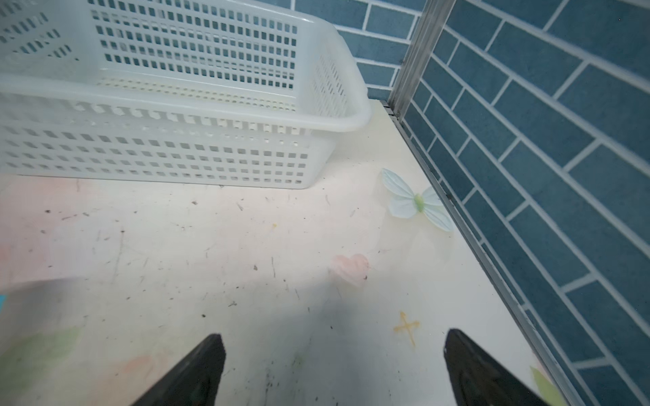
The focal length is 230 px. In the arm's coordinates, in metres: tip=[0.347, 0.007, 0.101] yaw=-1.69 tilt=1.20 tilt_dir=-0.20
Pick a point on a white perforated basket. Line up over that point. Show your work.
White perforated basket: pixel (217, 92)
Going straight down, the gripper lands at: (303, 378)
Error right in the picture ~ -0.156 m
Error up in the picture ~ 0.332 m
Picture right, in the arm's axes = (cos(yaw), sin(yaw)) = (cos(-1.69), sin(-1.69)) = (-0.119, -0.993)
Picture up, in the arm's axes = (-sin(yaw), cos(yaw)) = (0.993, -0.119)
Move = error right * picture right + error up * picture up = -0.156 * (-0.119, -0.993) + 0.332 * (0.993, -0.119) = (0.348, 0.115) m
Target = tip + move = (0.347, 0.007) + (0.348, 0.115) = (0.695, 0.122) m
Length of the move = sqrt(0.348**2 + 0.115**2) = 0.367 m
Lined up already (within 0.02 m)? 0.367 >= 0.02, so no
